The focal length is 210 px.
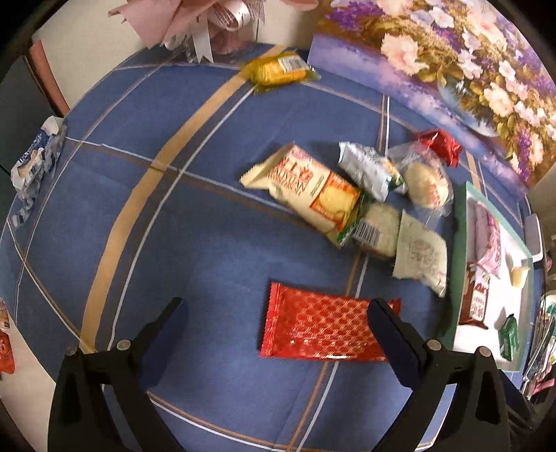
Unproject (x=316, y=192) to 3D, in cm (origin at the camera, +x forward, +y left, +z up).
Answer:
(16.5, -3.1, 3.7)

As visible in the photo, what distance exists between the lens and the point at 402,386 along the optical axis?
147 millimetres

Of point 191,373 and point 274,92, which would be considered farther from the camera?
point 274,92

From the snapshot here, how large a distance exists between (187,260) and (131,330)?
0.088 m

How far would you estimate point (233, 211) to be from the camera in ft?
0.617

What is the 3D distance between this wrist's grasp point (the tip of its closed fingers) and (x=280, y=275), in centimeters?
4.4

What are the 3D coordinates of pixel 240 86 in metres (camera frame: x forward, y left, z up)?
(0.249, 0.052, 0.220)

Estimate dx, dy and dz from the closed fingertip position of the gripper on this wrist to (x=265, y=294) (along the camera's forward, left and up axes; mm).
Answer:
(38, 9, -10)

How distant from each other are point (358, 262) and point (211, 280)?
0.425 ft

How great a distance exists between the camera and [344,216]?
17.0cm

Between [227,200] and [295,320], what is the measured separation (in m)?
0.121

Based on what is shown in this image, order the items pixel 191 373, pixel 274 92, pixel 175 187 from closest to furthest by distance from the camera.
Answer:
pixel 191 373 → pixel 175 187 → pixel 274 92

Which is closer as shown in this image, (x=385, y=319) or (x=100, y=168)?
(x=385, y=319)

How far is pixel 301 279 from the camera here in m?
0.175

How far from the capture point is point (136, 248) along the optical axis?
16.9cm

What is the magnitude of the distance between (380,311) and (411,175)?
16.5 centimetres

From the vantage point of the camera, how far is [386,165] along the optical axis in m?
0.184

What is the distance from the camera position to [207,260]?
0.172m

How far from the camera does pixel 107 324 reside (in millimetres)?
143

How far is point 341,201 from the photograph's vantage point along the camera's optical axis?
0.168 metres

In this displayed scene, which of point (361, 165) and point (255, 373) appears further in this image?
point (361, 165)

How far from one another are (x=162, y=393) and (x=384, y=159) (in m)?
0.311

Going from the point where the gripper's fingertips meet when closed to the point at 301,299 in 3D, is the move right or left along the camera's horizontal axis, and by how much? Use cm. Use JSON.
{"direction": "right", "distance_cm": 2.0}

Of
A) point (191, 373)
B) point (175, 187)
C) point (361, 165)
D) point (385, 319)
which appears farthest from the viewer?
point (175, 187)

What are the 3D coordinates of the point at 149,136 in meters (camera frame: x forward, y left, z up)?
(0.210, 0.161, 0.129)

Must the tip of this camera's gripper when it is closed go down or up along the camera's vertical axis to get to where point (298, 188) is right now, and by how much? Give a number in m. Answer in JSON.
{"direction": "up", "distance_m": 0.075}

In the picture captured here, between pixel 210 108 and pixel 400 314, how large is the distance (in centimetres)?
32.2
